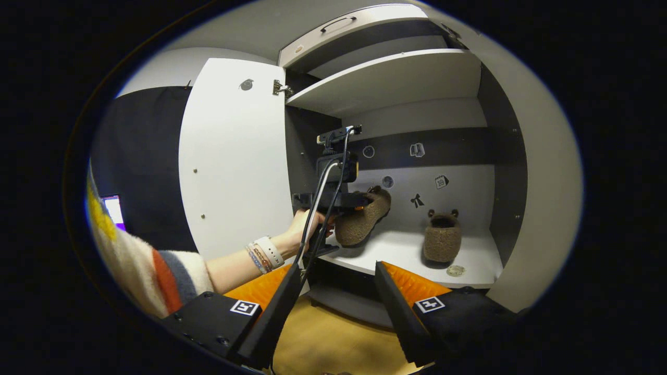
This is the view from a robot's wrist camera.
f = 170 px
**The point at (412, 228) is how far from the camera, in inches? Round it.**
Maybe 19 in.

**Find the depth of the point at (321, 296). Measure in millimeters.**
About 399 mm from the camera.

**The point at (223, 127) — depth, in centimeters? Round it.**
It's 27 cm away.

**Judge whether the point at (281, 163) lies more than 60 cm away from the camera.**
No.

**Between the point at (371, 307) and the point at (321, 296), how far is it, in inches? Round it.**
Estimated: 6 in.

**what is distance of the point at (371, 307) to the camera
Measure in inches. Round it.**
13 in or so.

